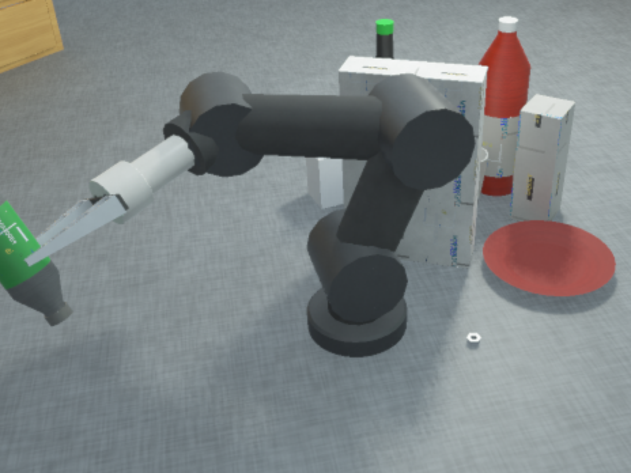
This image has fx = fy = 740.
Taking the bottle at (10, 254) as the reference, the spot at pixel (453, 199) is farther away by 249 mm.
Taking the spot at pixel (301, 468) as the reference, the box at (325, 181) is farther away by 431 mm.
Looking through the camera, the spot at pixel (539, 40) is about 1986 mm away.
